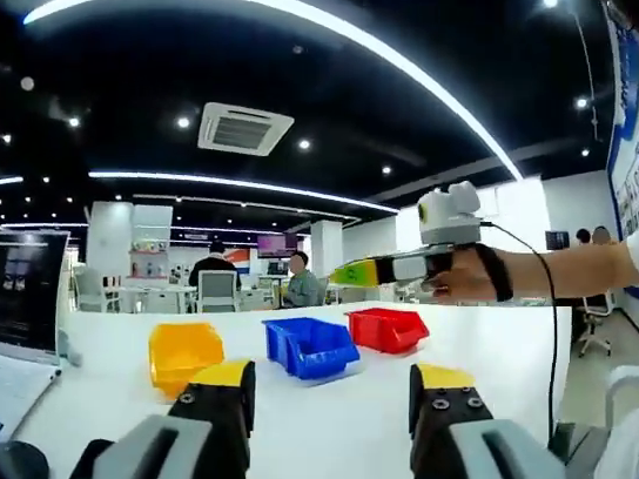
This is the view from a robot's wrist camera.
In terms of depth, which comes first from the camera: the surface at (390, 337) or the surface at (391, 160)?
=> surface at (390, 337)
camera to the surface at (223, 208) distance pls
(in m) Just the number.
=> 5.47
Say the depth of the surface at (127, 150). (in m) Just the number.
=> 2.61
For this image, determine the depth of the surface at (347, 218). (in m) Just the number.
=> 6.41
